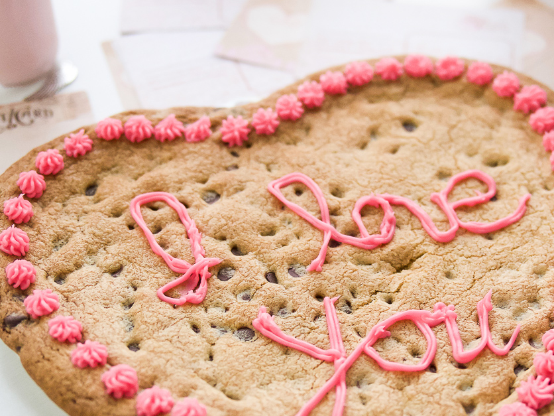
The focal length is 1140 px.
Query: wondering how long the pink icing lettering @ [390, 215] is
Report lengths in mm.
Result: 116
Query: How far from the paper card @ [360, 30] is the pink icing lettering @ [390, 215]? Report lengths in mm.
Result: 170
